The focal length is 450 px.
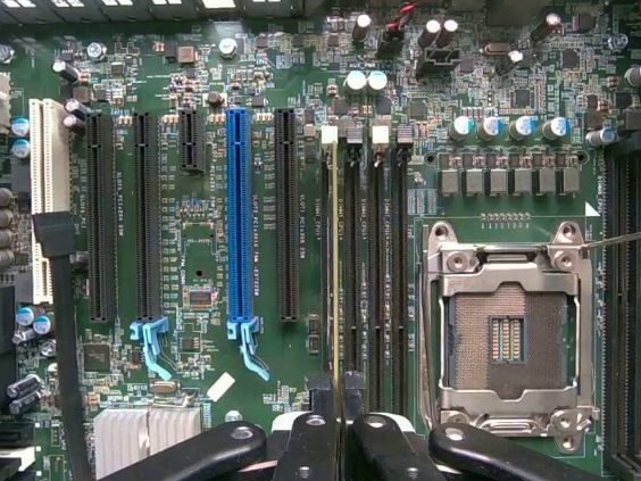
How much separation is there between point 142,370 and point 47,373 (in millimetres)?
44

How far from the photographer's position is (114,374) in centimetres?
19.8

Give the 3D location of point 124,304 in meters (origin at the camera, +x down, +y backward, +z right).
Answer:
(0.028, -0.197, -0.088)

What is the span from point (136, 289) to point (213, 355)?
0.147ft

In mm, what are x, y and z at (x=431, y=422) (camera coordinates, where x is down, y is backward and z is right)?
(80, -197, 48)

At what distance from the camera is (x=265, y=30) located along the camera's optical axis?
195 mm

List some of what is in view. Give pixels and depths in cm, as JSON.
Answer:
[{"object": "motherboard", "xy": [208, 222], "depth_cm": 19.7}]

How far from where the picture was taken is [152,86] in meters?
0.195

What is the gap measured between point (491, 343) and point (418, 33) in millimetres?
139

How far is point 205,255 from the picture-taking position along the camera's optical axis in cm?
19.7

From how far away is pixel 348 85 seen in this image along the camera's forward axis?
0.190 metres

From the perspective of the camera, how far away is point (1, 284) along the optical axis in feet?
0.633

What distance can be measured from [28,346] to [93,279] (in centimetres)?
4.6

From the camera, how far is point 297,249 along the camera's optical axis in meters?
0.194

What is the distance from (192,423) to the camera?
19.2cm
